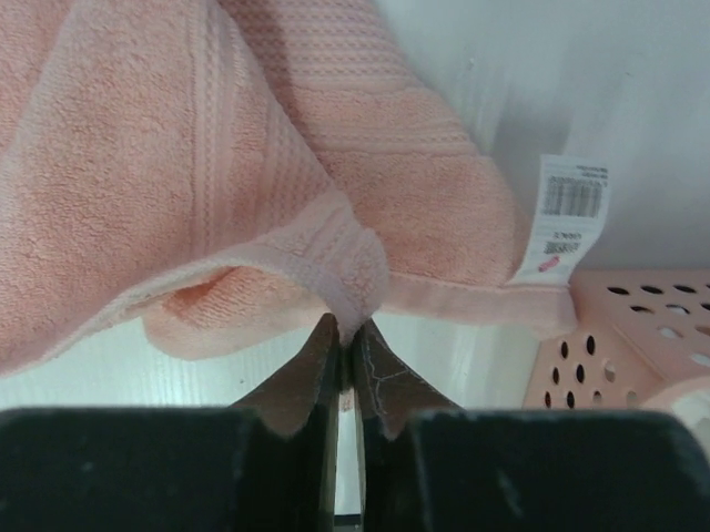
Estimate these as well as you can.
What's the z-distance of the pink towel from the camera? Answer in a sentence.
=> The pink towel sits 6.2 inches from the camera.
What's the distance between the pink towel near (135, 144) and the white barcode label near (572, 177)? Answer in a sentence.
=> The pink towel near (135, 144) and the white barcode label near (572, 177) sit about 5.8 inches from each other.
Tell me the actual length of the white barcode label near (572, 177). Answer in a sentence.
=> The longest side of the white barcode label near (572, 177) is approximately 1.9 inches.
